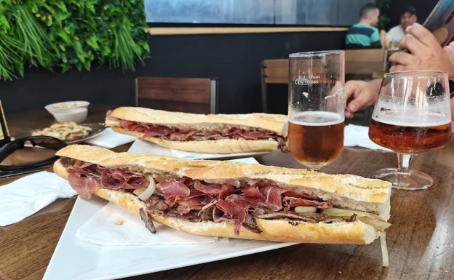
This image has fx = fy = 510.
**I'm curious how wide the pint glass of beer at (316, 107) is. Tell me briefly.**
5.7cm, roughly.

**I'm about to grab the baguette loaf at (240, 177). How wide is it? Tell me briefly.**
Approximately 6.1cm.

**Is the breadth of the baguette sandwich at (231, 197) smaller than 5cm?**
No.

